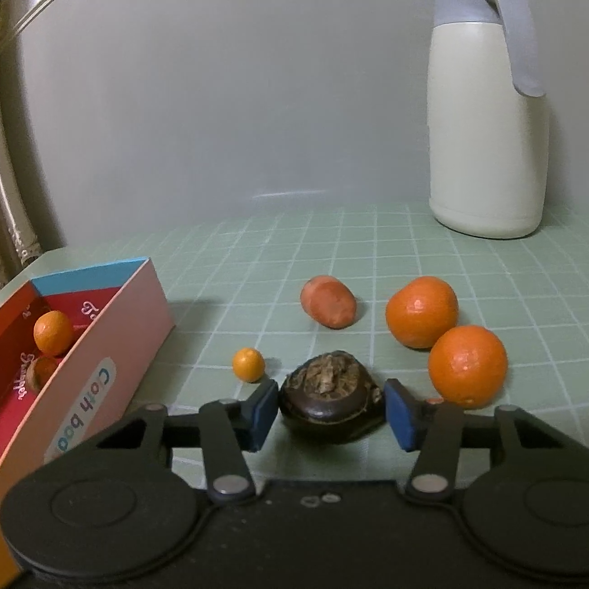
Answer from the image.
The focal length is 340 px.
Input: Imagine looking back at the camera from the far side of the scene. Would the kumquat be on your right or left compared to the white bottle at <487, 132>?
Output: right
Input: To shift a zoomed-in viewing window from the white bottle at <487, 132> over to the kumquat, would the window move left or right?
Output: left
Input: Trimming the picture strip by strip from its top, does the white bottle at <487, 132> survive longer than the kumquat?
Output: no
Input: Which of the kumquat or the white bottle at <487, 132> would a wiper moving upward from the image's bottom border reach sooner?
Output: the kumquat
